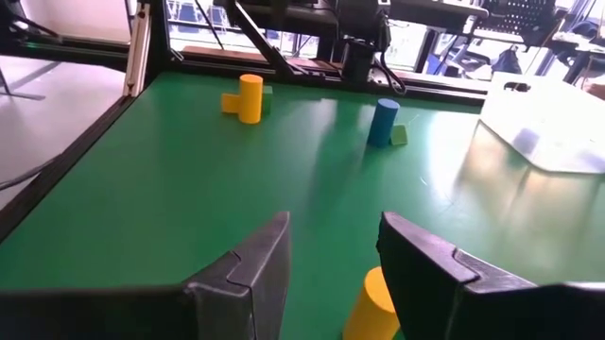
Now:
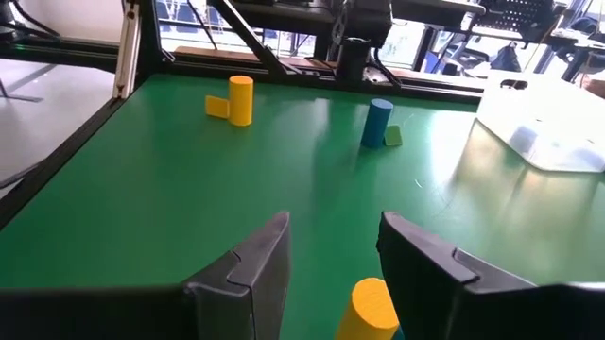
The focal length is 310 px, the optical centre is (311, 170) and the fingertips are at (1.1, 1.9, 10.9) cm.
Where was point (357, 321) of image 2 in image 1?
[371, 306]
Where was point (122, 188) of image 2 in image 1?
[135, 184]
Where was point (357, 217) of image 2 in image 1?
[361, 215]
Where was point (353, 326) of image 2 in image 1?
[366, 311]
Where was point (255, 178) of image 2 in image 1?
[264, 175]
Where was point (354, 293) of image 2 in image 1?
[367, 279]
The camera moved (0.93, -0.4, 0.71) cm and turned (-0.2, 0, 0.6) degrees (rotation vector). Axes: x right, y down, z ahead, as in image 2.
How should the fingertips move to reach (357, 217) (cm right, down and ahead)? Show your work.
In image 1: (361, 215)
Lens distortion: small
With the camera's turn undone = (361, 215) rotated by (0.2, 0, -0.6) degrees = (361, 213)
Parallax in x = 361 − 357 = 4 px, too small to triangulate
Depth by eye ≈ 30.7 cm
Right of the camera = (x − centre x) × depth ÷ focal length = (357 − 311) × 30.7 ÷ 310 = 4.6 cm
Down from the camera = (y − centre y) × depth ÷ focal length = (217 − 170) × 30.7 ÷ 310 = 4.7 cm
Offset = (right, down, depth) − fingertips = (4.6, 4.7, 30.7) − (1.1, 1.9, 10.9) = (3.5, 2.8, 19.8) cm
Between the fingers? no
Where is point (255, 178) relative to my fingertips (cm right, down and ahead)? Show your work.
In image 1: (264, 175)
Lens distortion: small
With the camera's turn undone = (264, 175) rotated by (0.2, 0, -0.6) degrees = (264, 174)
Parallax in x = 264 − 255 = 9 px, too small to triangulate
Depth by eye ≈ 33.2 cm
Right of the camera = (x − centre x) × depth ÷ focal length = (255 − 311) × 33.2 ÷ 310 = -6.0 cm
Down from the camera = (y − centre y) × depth ÷ focal length = (178 − 170) × 33.2 ÷ 310 = 0.9 cm
Offset = (right, down, depth) − fingertips = (-6.0, 0.9, 33.2) − (1.1, 1.9, 10.9) = (-7.1, -1.0, 22.3) cm
Between the fingers? no
